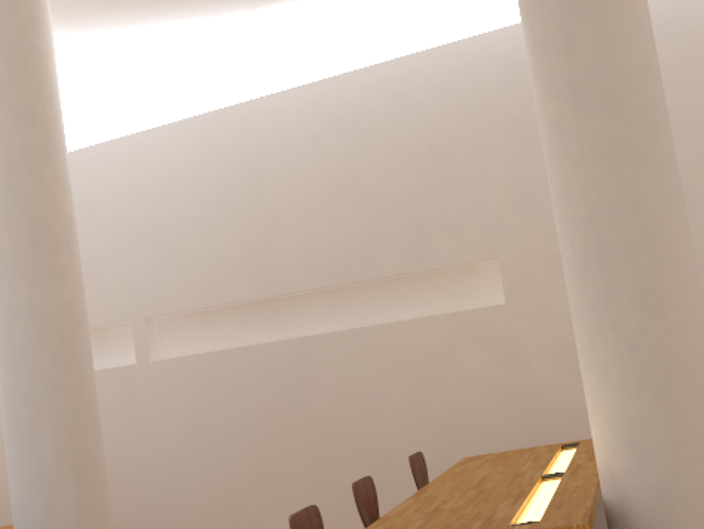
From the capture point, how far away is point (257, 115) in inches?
306

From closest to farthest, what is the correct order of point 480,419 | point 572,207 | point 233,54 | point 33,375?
point 572,207
point 33,375
point 480,419
point 233,54

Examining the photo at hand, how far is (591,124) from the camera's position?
163 inches

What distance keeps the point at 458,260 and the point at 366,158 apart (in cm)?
80

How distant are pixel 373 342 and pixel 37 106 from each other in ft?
8.01

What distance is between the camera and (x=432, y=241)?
7.50 m

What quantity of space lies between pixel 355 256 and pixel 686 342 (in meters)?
3.65

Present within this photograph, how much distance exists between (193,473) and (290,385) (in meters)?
0.76

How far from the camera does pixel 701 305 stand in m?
4.20

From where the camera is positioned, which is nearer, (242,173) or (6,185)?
(6,185)

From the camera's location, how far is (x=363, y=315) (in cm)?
779

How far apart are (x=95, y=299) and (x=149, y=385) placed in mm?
609

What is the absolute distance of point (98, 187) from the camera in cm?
795

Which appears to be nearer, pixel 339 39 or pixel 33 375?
pixel 33 375

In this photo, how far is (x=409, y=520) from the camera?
4.41 meters

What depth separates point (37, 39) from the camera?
614 cm

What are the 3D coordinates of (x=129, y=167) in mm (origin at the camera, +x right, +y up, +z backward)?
(-1324, 584, -7916)

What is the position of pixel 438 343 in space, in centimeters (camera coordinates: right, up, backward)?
(49, -45, -747)

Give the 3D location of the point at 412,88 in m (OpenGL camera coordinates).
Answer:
(0.35, 1.02, -7.58)

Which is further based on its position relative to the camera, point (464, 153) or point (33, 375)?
point (464, 153)

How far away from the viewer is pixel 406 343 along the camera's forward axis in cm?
750

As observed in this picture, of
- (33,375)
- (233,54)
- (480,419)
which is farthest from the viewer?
(233,54)

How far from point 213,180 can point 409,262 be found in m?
1.27
